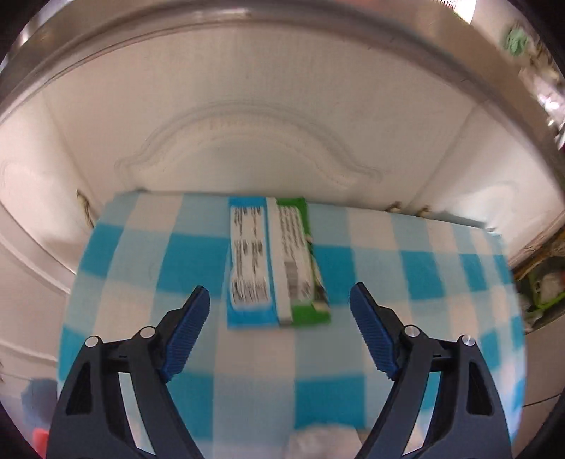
Question: Report the depth value at point (214, 61). I need it in mm. Tell me briefly.
Answer: About 107 mm.

Question: Say the depth of the blue-and-green wrapper at (274, 261). I need it in mm. Tell me briefly.
Answer: Around 177 mm.

Question: Depth reading at the checked tablecloth at (141, 268)? I need it in mm. Tell me briefly.
Answer: Estimated at 156 mm.

Question: Is it point (93, 242) or point (122, 310) that's closer to the camera? Answer in a sentence.
Answer: That's point (122, 310).

